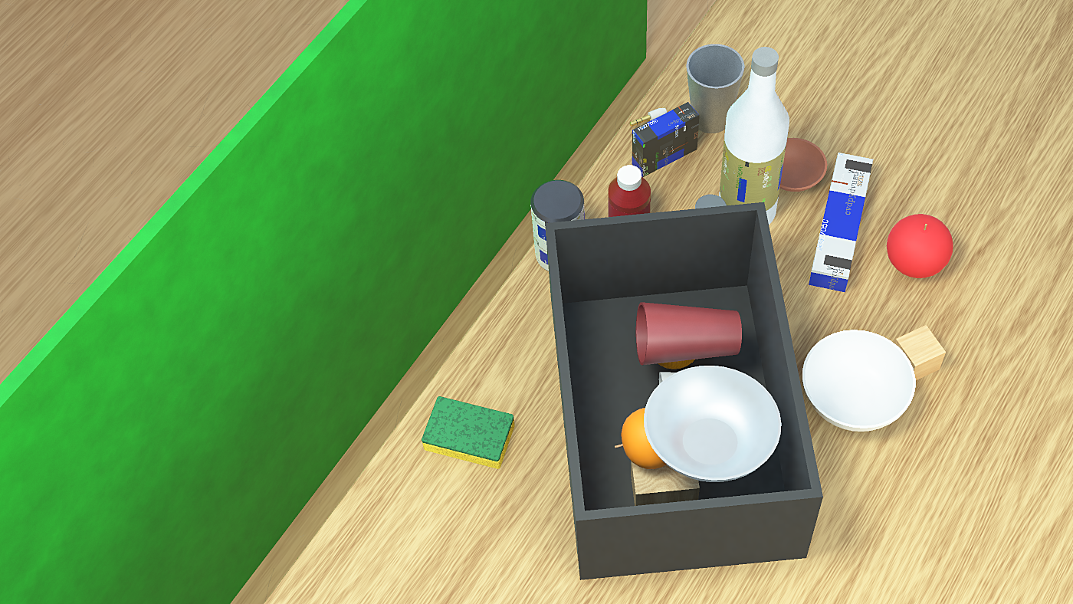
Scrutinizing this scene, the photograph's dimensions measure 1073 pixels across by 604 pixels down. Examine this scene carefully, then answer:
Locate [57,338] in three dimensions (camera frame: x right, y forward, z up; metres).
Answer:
(-0.537, 1.676, -0.041)

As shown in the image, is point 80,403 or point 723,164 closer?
point 80,403

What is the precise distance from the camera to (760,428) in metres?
1.660

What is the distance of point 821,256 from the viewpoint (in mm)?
1880

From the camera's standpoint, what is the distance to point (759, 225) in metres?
1.755

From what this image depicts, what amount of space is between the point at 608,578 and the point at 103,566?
0.712 metres

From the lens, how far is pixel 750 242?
1.819 metres

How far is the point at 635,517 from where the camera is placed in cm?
157.3

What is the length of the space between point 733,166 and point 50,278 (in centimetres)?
144.6

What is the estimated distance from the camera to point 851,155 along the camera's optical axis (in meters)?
1.959

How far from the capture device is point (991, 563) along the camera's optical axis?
1.697 meters

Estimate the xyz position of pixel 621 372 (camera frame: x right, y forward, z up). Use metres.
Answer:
(0.104, 1.846, -0.087)

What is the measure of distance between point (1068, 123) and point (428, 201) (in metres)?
0.953

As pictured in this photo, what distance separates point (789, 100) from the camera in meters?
2.059

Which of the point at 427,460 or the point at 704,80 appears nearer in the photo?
the point at 427,460

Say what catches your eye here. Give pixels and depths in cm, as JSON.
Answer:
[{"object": "bowl", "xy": [858, 380], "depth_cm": 182.3}, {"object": "cup", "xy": [685, 333], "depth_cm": 172.9}]

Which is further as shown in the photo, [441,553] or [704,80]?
[704,80]

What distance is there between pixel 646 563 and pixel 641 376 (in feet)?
0.840
